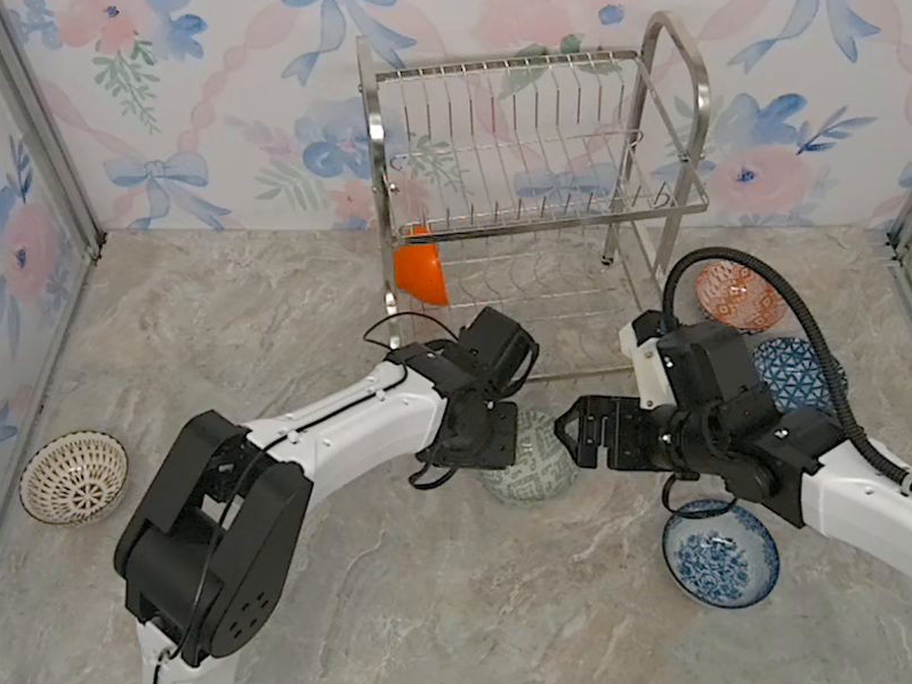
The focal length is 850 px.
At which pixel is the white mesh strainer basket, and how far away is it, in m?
(72, 476), 0.967 m
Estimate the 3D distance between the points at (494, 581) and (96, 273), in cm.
72.2
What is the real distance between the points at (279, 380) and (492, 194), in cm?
36.4
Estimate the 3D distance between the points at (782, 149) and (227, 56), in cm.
73.1
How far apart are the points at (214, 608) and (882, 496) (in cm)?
42.4
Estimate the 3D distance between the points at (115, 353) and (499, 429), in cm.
54.0
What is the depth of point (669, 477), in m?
0.749
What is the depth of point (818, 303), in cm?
114.9
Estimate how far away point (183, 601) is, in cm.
51.0
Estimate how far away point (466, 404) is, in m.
0.695
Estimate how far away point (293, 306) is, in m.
1.151
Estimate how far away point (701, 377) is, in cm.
67.0
